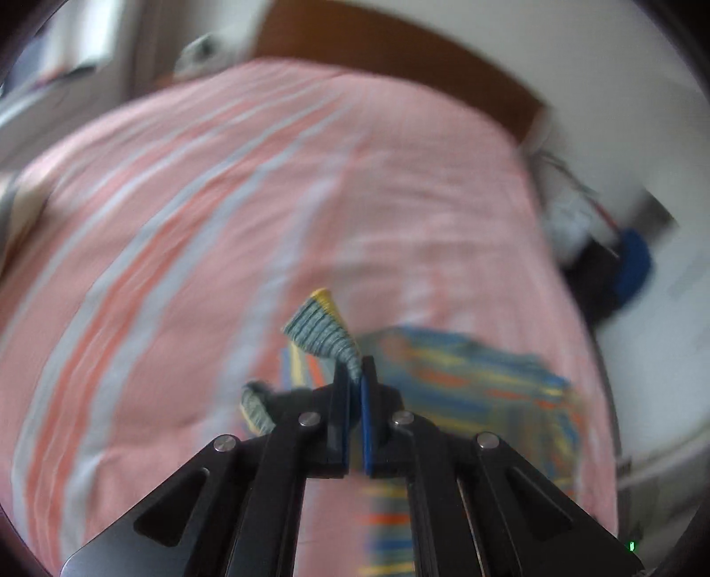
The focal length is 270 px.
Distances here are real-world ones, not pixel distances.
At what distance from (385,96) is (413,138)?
31.1 centimetres

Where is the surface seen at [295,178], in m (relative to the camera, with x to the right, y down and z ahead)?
(-0.095, -0.198, 0.447)

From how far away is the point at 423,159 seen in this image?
790 millimetres

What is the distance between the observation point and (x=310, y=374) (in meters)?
0.257

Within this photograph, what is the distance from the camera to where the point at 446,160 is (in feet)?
2.884

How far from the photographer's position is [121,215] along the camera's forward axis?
0.267 metres

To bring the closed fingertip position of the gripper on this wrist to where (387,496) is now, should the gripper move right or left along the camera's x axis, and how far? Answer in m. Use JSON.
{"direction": "right", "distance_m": 0.035}

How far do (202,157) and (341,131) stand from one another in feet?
1.388

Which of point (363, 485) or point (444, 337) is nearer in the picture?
point (363, 485)

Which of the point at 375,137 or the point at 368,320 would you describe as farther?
the point at 375,137

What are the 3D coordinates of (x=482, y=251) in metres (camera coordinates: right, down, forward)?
(0.289, -0.086, 0.544)

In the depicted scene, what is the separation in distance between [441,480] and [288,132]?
68.5cm

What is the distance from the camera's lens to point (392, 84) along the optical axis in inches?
39.35

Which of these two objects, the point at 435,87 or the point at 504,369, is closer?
the point at 504,369

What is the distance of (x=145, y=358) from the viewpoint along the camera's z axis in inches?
7.72

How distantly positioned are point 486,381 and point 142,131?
795mm

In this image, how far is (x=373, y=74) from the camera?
1112mm

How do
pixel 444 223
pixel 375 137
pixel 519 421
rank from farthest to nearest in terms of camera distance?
pixel 375 137 → pixel 444 223 → pixel 519 421

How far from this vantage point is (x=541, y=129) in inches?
43.08

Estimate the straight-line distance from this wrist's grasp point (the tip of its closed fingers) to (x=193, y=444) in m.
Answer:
0.165

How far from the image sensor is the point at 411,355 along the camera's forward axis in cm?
31.3

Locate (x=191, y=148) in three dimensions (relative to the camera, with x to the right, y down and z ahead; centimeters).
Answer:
(-30.2, -27.1, 40.5)

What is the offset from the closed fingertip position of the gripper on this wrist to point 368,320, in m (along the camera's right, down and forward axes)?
(0.022, 0.000, 0.192)

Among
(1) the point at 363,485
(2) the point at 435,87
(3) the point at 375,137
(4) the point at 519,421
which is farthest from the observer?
(2) the point at 435,87

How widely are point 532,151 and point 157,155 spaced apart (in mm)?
1870

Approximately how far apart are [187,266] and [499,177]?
122.1 centimetres

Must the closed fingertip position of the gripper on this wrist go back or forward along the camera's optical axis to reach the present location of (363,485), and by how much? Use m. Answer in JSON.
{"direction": "forward", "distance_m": 0.075}
